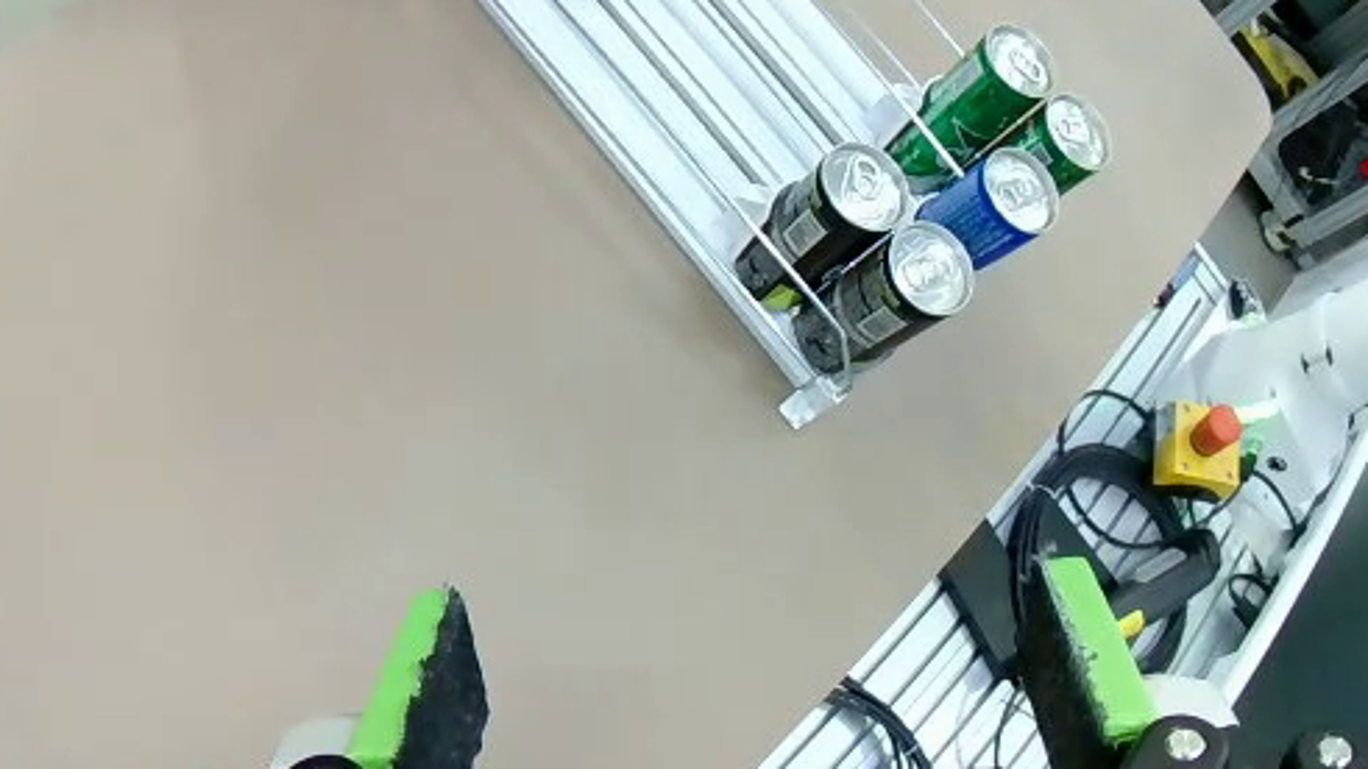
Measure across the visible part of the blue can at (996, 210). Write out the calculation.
Actual span ≈ 4.7 cm
Edges: (968, 174), (1020, 242)
Apparent span = √((1020 - 968)² + (242 - 174)²) = 86 px
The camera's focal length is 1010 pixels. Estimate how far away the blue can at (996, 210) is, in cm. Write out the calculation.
Distance = focal length × actual span / apparent span = 1010 × 4.7 / 86 = 55.2 cm
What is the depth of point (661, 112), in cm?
62.2
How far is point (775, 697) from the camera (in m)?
0.531
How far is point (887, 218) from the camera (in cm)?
50.5
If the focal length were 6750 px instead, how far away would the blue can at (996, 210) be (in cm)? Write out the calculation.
Distance = focal length × actual span / apparent span = 6750 × 4.7 / 86 = 368.9 cm
